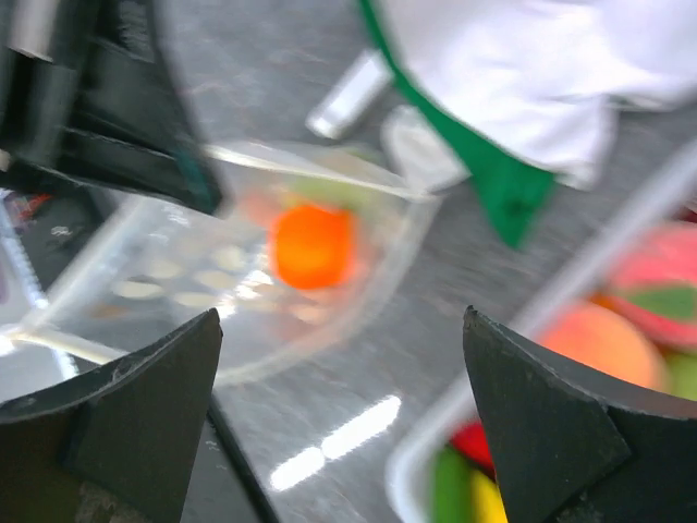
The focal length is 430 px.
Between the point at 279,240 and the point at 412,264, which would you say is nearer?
the point at 279,240

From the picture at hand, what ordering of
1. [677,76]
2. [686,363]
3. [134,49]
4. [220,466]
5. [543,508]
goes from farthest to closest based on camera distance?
[220,466] > [677,76] > [686,363] > [134,49] > [543,508]

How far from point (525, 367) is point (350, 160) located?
0.358 meters

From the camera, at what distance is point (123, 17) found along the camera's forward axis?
158mm

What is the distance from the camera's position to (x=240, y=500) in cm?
42.6

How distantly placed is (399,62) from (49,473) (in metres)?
0.351

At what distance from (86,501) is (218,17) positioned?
1.728 ft

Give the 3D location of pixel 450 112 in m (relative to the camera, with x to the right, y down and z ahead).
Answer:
(0.088, -0.126, 0.358)

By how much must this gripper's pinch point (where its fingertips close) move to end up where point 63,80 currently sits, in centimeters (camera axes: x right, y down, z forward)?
(-10.6, -9.0, 1.2)

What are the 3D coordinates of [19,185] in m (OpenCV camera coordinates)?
(-0.371, -0.087, 0.477)

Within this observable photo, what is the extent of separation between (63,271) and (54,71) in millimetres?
408

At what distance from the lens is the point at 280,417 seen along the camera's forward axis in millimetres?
425

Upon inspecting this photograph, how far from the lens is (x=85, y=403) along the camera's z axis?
0.243 ft

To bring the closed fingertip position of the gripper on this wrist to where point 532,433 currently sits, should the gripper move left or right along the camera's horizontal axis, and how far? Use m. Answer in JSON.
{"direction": "right", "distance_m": 0.044}

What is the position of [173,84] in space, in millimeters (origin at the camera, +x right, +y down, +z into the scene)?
(-78, -80, 190)

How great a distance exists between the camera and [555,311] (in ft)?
0.926

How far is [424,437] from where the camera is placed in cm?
29.3

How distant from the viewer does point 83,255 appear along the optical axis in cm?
48.7

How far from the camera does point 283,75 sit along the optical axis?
455 mm

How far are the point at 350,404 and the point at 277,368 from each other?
0.268 ft

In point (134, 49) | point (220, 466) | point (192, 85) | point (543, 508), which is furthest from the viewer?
point (192, 85)

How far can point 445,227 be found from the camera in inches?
15.98

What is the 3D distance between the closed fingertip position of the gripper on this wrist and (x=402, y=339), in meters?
0.268

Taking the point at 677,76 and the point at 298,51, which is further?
the point at 298,51

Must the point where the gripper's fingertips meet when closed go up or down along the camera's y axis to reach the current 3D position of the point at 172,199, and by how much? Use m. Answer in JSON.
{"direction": "up", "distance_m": 0.052}

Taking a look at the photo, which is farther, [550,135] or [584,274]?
[550,135]

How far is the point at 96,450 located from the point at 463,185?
0.381m
